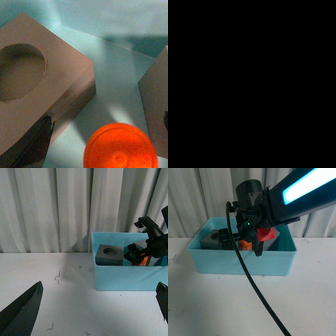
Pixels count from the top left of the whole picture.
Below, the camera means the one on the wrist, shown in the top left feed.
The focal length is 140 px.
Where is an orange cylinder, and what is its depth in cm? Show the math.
Position in the image: (120, 149)
Edge pixels: (86, 145), (152, 145)
Size in pixels = 152 - 86 = 66 px
Actual size ≈ 4.1 cm
Distance from the camera = focal length * actual size / size in pixels = 140 * 4.1 / 66 = 8.7 cm
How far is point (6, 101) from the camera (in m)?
0.099
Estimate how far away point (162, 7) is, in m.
0.131
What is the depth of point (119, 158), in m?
0.080
